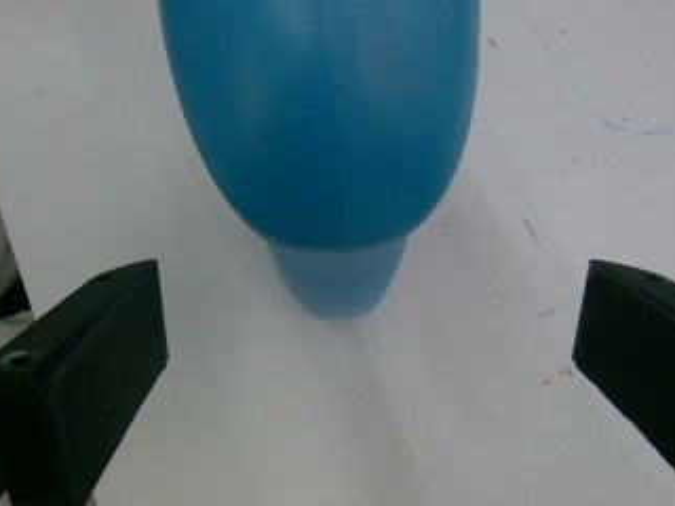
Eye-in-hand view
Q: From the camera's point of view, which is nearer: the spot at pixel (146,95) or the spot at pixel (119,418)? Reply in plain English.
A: It's the spot at pixel (119,418).
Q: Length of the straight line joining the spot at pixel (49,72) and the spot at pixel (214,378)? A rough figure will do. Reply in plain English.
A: About 19 cm apart.
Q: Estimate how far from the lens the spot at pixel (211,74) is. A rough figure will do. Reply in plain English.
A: It's roughly 7 cm from the lens.
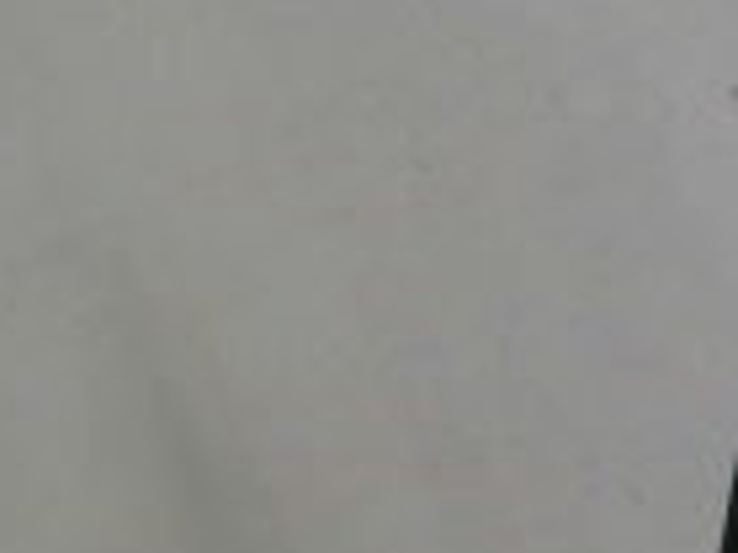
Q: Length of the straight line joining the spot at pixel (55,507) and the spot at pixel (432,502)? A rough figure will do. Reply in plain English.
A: About 8 cm apart.
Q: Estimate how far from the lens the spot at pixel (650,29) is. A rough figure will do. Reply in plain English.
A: It's roughly 29 cm from the lens.
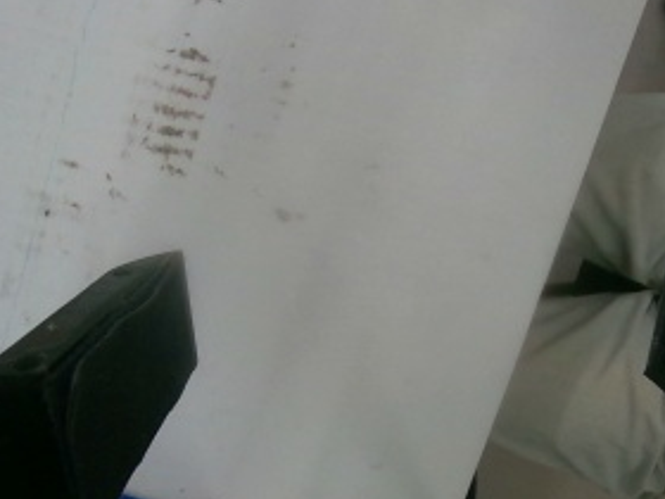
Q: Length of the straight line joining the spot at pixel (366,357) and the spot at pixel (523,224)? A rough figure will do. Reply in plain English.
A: About 12 cm apart.
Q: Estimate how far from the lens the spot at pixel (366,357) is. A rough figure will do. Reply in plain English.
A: It's roughly 31 cm from the lens.
